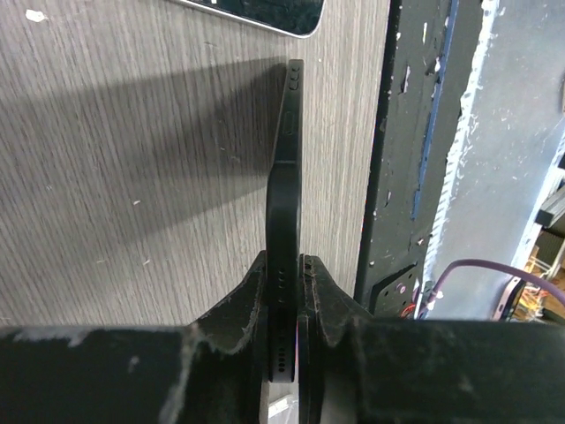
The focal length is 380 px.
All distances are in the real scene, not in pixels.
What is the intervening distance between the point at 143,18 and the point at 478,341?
16.1 cm

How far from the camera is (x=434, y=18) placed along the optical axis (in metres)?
0.262

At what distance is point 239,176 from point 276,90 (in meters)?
0.050

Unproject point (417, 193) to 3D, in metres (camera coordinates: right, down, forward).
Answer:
(0.125, -0.017, 0.350)

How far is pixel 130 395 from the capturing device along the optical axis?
0.031 meters

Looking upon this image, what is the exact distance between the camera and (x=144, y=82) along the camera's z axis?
0.524ft

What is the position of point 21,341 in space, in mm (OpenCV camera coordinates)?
(-23, 11, 34)

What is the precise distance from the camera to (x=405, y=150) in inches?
12.22

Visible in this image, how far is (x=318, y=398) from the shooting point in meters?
0.067

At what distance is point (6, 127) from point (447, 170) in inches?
13.71

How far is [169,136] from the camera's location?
177 millimetres

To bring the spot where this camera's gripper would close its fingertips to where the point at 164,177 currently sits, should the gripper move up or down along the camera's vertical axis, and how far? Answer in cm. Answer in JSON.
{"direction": "up", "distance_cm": 3.5}

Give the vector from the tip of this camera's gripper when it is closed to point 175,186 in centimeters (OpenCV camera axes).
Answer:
(-5.5, -3.1, 4.1)

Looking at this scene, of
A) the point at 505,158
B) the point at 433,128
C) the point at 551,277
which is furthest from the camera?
the point at 551,277

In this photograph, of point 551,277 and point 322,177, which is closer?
point 322,177

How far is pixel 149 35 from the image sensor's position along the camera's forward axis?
0.154 m

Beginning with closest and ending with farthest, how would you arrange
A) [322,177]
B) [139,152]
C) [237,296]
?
[237,296] < [139,152] < [322,177]

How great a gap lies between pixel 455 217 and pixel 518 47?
18.5cm

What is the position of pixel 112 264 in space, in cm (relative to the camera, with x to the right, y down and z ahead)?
(-8.2, 2.5, 18.6)

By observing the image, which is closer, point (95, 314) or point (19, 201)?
point (19, 201)

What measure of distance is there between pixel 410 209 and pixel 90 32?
0.970 feet

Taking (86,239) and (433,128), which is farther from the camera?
(433,128)

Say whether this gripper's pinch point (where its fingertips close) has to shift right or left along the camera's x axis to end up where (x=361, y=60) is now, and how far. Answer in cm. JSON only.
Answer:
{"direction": "right", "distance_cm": 4.7}

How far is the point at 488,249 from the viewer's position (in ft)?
1.884

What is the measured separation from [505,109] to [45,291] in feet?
1.432

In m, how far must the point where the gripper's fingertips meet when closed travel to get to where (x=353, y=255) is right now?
0.190

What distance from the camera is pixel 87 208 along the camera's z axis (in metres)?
0.167
